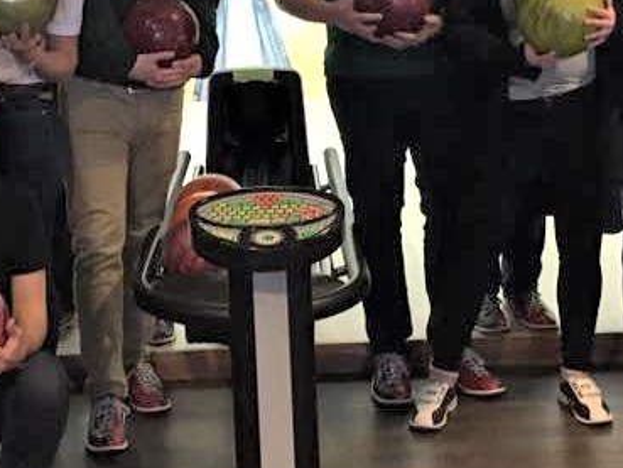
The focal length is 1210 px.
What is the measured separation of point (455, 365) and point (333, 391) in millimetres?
295

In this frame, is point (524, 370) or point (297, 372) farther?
point (524, 370)

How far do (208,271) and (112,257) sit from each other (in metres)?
0.42

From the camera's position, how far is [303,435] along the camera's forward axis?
1.47 metres

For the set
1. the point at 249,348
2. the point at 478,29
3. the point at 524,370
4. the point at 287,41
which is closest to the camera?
the point at 249,348

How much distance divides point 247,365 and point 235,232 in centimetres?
16

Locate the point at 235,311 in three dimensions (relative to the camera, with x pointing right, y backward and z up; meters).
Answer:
(-0.09, -1.43, -0.09)

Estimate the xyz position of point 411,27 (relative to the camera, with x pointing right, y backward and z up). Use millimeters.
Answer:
(165, -1985, 342)

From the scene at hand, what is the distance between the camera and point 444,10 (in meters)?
2.06

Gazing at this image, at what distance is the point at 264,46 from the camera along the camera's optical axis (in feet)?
26.0

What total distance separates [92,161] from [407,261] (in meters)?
1.41

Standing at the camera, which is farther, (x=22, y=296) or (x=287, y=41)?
(x=287, y=41)

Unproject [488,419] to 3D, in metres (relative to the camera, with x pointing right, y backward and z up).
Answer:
(0.32, -2.22, -0.34)

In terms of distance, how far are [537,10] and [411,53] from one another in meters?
0.30

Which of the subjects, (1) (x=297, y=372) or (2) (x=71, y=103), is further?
(2) (x=71, y=103)

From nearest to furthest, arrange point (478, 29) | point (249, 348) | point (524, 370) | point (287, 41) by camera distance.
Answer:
point (249, 348) < point (478, 29) < point (524, 370) < point (287, 41)

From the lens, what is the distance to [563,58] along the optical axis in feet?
6.33

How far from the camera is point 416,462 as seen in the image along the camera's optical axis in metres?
2.07

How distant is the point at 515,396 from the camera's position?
91.7 inches

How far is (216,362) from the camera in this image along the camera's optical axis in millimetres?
2441

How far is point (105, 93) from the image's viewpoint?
79.8 inches

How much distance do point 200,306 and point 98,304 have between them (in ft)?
2.06

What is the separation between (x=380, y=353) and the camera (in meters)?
2.32
